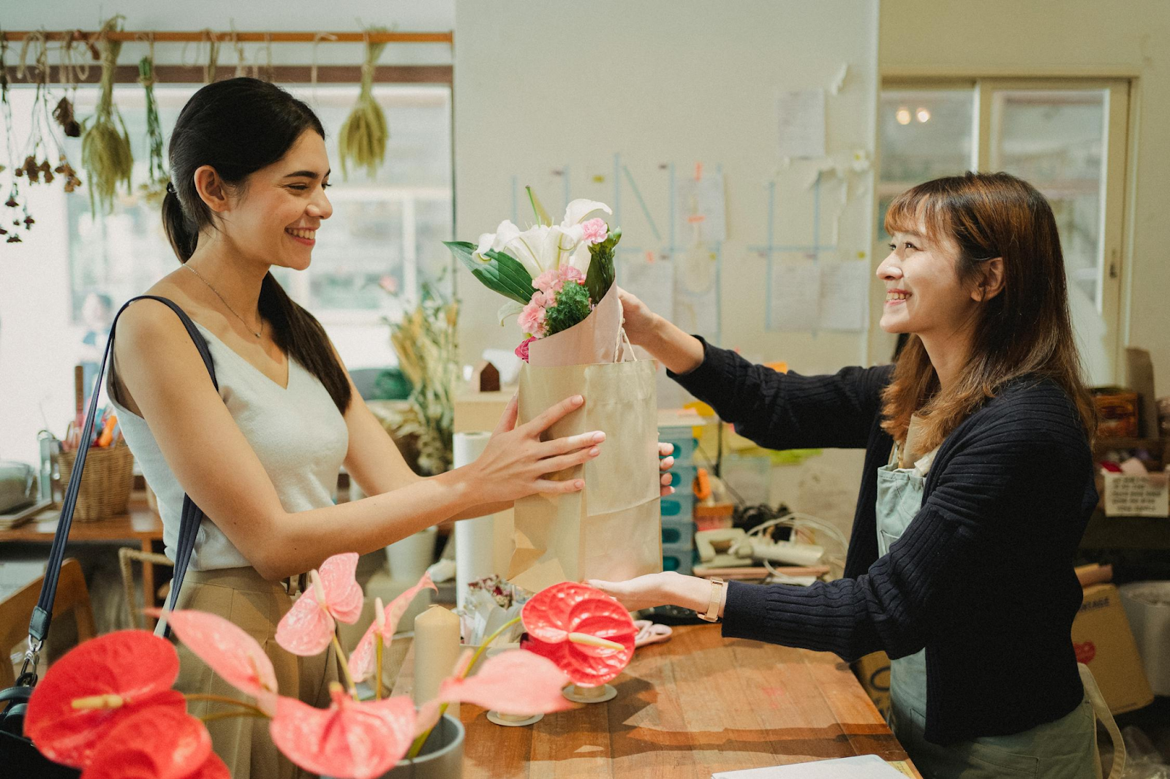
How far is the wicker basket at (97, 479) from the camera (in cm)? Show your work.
Edges: (95, 446), (95, 520)
Physical size: about 27.0 cm
Apparent size = 520 - 446 = 74 px
Focal length: about 840 px
Depth = focal length * physical size / apparent size = 840 * 27.0 / 74 = 306.5 cm
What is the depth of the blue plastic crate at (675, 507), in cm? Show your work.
Edges: (660, 507), (693, 507)
Physical size: about 8.8 cm
Apparent size = 693 - 660 = 33 px
Depth = focal length * physical size / apparent size = 840 * 8.8 / 33 = 224.0 cm
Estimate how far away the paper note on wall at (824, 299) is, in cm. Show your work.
Edges: (770, 295), (868, 295)
Physical size: about 34.7 cm
Apparent size = 868 - 770 = 98 px
Depth = focal length * physical size / apparent size = 840 * 34.7 / 98 = 297.4 cm
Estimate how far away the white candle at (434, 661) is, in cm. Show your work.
Edges: (433, 605), (433, 698)
Physical size: about 13.2 cm
Apparent size = 698 - 605 = 93 px
Depth = focal length * physical size / apparent size = 840 * 13.2 / 93 = 119.2 cm
